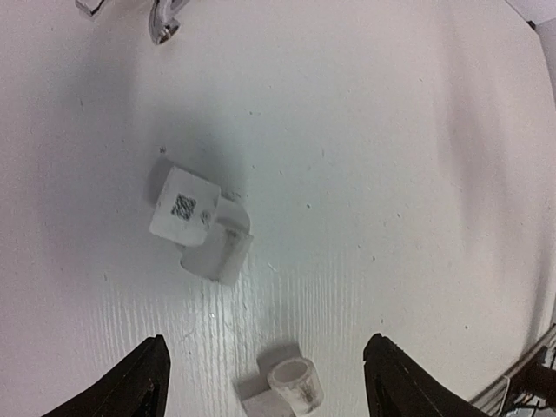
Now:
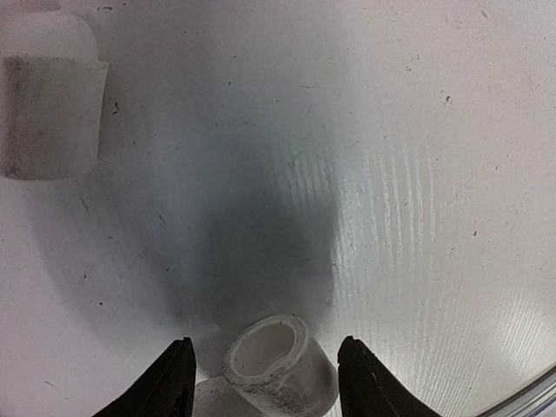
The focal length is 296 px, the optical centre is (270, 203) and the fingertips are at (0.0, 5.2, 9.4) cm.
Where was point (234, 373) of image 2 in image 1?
[276, 381]
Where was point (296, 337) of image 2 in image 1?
[308, 365]
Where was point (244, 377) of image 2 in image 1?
[282, 382]
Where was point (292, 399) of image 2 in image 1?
[309, 392]
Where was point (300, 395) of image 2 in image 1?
[313, 391]
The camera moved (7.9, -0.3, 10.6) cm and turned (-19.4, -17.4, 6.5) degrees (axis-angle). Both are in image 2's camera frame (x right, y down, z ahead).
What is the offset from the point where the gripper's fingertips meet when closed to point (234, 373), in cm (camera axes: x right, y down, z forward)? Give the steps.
Same point in image 1: (276, 381)
Lens distortion: significant, but it mostly cancels in the depth
Corrected for the turn = (276, 381) rotated by (19.4, 17.4, -6.5) degrees = (377, 263)
Shift in x = 377 - 234 = 143 px
Pixels from centre = 377 - 270 = 107 px
Depth = (focal length * move right - pixels from centre * move ahead) / shift = (296 * 7.9 - 107 * 10.6) / 143 = (2338.4 - 1134.2) / 143 = 1204.2 / 143 = 8.4 cm
Right of the camera: about -1.2 cm
Down from the camera: about 5.5 cm
From the fingertips = (right, down, depth) - fingertips = (-1.2, 5.5, 8.4) - (0.0, 5.2, 9.4) = (-1.2, 0.3, -1.0) cm
Is that point where the fingertips would close? yes
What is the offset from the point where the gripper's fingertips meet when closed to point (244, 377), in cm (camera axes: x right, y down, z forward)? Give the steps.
Same point in image 1: (282, 382)
Lens distortion: significant, but it mostly cancels in the depth
Corrected for the turn = (282, 382) rotated by (19.4, 17.4, -6.5) degrees = (383, 264)
Shift in x = 383 - 244 = 139 px
Pixels from centre = 383 - 270 = 113 px
Depth = (focal length * move right - pixels from centre * move ahead) / shift = (296 * 7.9 - 113 * 10.6) / 139 = (2338.4 - 1197.8) / 139 = 1140.6 / 139 = 8.2 cm
Right of the camera: about -0.8 cm
Down from the camera: about 5.5 cm
From the fingertips = (right, down, depth) - fingertips = (-0.8, 5.5, 8.2) - (0.0, 5.2, 9.4) = (-0.8, 0.3, -1.2) cm
Is that point where the fingertips would close? yes
